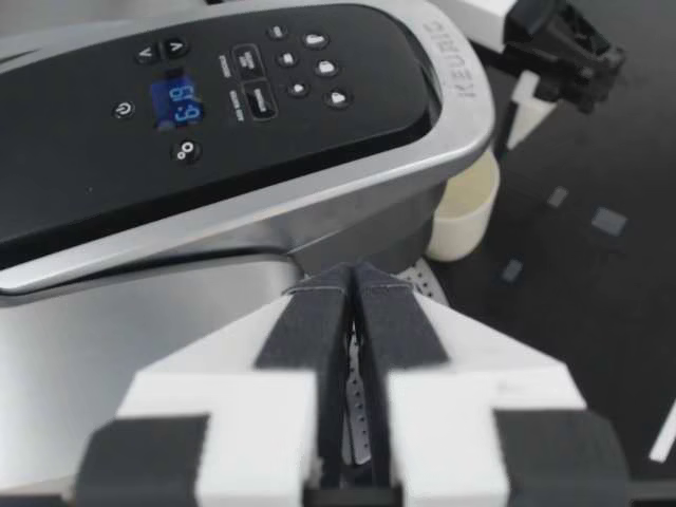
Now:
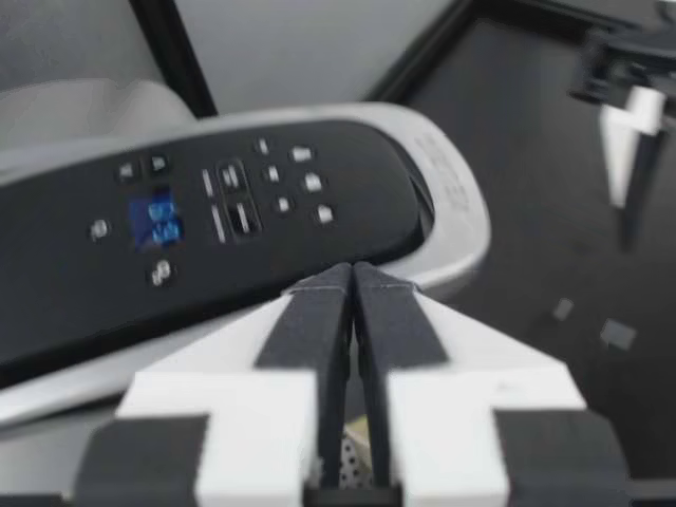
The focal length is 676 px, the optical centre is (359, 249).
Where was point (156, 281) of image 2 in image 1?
[181, 160]
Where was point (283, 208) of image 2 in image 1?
[298, 90]
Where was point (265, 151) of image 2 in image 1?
[279, 35]
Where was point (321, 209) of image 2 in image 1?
[335, 95]
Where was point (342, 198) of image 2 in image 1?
[355, 83]
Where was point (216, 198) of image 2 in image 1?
[233, 81]
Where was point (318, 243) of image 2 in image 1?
[332, 125]
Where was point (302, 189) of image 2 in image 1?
[316, 73]
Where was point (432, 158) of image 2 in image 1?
[440, 45]
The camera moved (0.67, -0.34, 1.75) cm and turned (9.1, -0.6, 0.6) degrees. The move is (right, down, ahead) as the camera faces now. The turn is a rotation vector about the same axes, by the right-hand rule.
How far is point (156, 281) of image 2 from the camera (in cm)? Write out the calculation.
In image 1: (181, 160)
Lens distortion: small
With the camera's turn undone = (181, 160) rotated by (-9.1, 0.6, -0.6) degrees = (190, 270)
Parallax in x = 190 - 156 = 34 px
Pixels from centre = 190 - 359 = -169 px
Depth = (focal length × move right - pixels from centre × move ahead) / parallax = (676 × 0.67 - (-169) × 1.75) / 34 = (452.92 - (-295.75)) / 34 = 748.67 / 34 = 22.0 cm
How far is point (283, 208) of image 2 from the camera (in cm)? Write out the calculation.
In image 1: (298, 90)
Lens distortion: small
With the camera's turn undone = (298, 90) rotated by (-9.1, 0.6, -0.6) degrees = (305, 201)
Parallax in x = 305 - 283 = 22 px
Pixels from centre = 305 - 359 = -54 px
Depth = (focal length × move right - pixels from centre × move ahead) / parallax = (676 × 0.67 - (-54) × 1.75) / 22 = (452.92 - (-94.5)) / 22 = 547.42 / 22 = 24.9 cm
